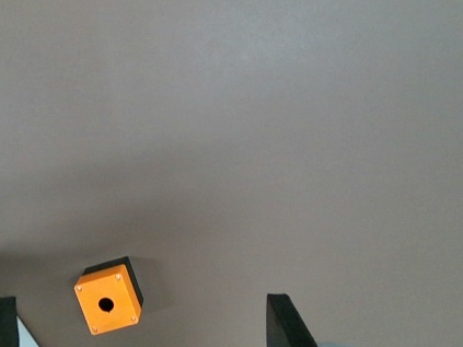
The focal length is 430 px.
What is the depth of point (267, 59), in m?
0.589
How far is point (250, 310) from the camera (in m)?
0.648
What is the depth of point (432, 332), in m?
0.629
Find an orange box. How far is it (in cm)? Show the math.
Pixel: (110, 298)
Opposite edges: (100, 265), (119, 328)
Span in pixels = sqrt((119 - 100)^2 + (328 - 265)^2) = 66 px
Physical span ≈ 9.4 cm
Depth = focal length * physical span / span in pixels = 430 * 9.4 / 66 = 61.2 cm
